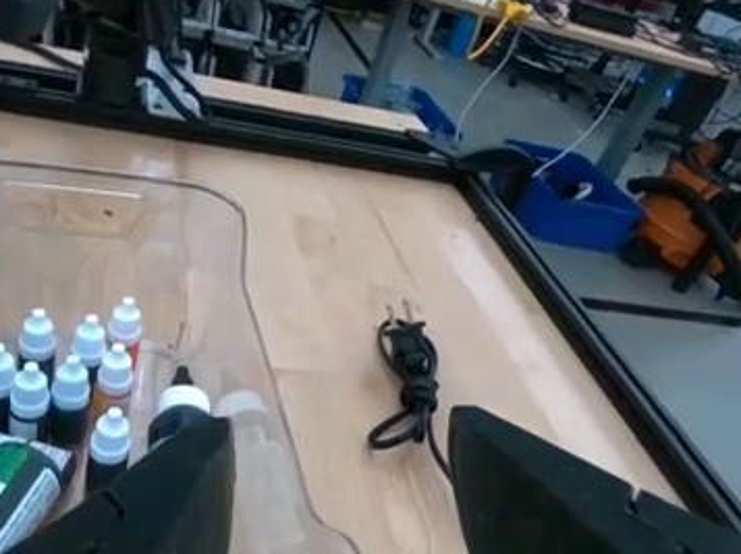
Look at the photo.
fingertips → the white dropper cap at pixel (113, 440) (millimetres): 208
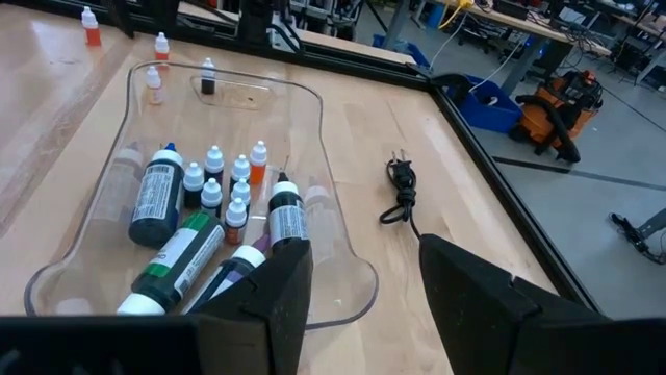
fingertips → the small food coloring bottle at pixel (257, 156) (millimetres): 249
